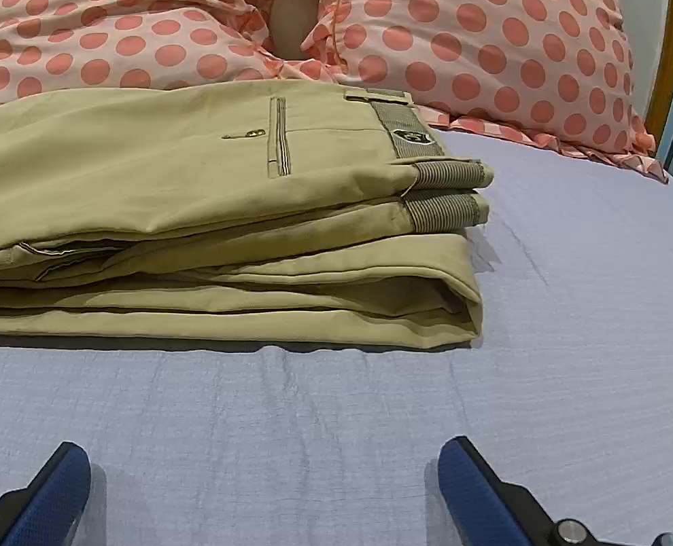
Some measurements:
Report the depth value at pixel 288,487. No need to be exact. Say it as you would aloud.
Four inches.
camera distance: pixel 153,43 less than pixel 272,168? (Y/N)
N.
Report the depth value at pixel 296,424. No need to be exact. Say it as you would aloud.
Five inches.
What's nearer the camera in this picture, pixel 179,108 or pixel 332,43?
Pixel 179,108.
So how far away from us is pixel 208,326 in this picture? No need to be exact. Say it as you would aloud.
Six inches.
How far is pixel 153,43 from pixel 179,108? No need to be exact. Say it as you would aloud.
Six inches.
